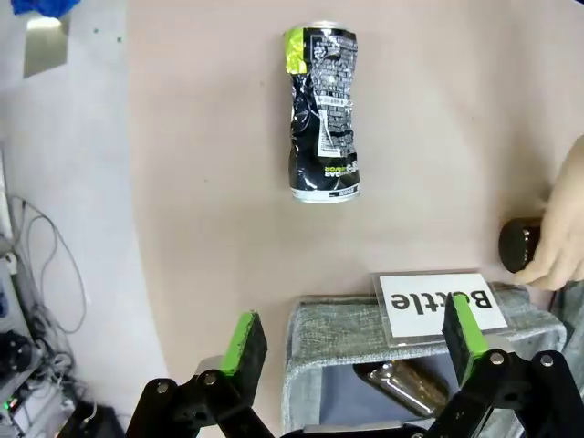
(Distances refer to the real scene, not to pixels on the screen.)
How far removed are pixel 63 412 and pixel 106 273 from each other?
0.98 meters

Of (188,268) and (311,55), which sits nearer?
(311,55)

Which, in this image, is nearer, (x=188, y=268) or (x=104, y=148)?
(x=188, y=268)

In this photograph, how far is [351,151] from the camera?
24.0cm

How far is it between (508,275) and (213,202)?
1.040ft

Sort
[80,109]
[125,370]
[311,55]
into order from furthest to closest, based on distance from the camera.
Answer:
[125,370] > [80,109] > [311,55]

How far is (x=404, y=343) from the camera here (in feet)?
0.78

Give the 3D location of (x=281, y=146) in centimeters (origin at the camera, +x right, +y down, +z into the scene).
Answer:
(-0.9, -6.6, 27.7)

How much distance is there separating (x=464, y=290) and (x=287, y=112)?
23.3 centimetres

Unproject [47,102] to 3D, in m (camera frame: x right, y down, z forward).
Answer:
(-0.994, -0.494, 1.022)

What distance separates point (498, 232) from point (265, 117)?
0.26m

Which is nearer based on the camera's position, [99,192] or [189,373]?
[189,373]

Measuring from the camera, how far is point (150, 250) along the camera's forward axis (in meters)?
0.30

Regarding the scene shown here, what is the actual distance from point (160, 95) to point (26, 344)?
5.470 feet

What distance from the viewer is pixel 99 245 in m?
1.17

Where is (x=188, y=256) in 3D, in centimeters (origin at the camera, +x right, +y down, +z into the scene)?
(-9.9, 3.1, 30.5)

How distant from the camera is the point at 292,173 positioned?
9.62 inches

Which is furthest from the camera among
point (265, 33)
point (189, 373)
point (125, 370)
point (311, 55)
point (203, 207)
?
point (125, 370)

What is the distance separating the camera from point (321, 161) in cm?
23.1

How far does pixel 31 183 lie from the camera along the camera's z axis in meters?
1.11

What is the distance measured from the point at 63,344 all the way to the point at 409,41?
1821 millimetres

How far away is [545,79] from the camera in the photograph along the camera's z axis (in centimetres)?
25.1

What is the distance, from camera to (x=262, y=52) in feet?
0.84
